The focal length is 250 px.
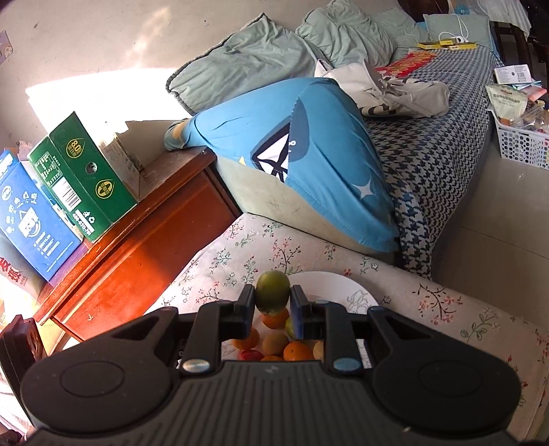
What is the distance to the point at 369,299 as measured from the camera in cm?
24.9

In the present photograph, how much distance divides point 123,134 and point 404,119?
2.553 ft

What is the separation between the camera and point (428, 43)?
914 millimetres

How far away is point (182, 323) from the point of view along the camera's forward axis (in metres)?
0.087

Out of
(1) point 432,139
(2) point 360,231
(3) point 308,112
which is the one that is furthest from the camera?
(1) point 432,139

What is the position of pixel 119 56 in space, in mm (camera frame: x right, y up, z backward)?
(-485, 562, -572)

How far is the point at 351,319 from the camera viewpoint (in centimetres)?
8.5

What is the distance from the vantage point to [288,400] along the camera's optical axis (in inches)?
1.77

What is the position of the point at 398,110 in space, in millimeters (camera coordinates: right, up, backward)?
(236, 221, -391)

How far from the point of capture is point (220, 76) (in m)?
0.602

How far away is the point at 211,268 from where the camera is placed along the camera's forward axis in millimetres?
447

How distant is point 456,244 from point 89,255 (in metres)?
0.861

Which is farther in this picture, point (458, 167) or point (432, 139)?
point (458, 167)

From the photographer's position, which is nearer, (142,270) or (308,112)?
(308,112)

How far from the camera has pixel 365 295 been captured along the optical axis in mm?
254

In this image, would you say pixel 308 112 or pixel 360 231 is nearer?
pixel 308 112

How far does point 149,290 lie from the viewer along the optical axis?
0.458 metres

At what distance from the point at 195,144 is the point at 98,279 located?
330 mm

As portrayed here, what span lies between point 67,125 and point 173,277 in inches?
13.87

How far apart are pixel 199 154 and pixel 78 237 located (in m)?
0.317

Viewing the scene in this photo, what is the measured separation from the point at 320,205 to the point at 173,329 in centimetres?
24.3

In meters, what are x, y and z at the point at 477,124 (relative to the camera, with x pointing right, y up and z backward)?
(0.612, 0.315, -0.519)

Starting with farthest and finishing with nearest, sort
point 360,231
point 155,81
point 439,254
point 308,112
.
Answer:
point 155,81
point 439,254
point 360,231
point 308,112
